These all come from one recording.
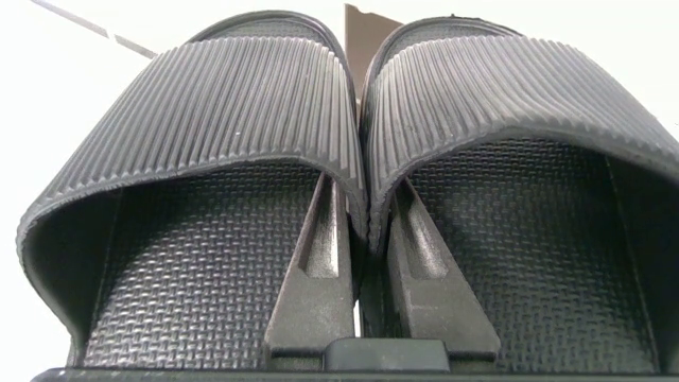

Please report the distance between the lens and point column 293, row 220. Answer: Around 147 mm.
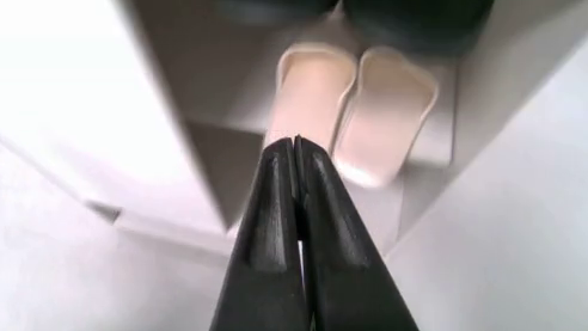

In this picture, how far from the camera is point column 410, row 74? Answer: Around 397 mm.
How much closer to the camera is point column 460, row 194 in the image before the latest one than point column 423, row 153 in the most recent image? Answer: 265 mm.
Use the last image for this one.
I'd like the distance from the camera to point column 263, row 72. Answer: Around 463 mm.
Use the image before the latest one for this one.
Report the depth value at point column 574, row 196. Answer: Around 150 mm.
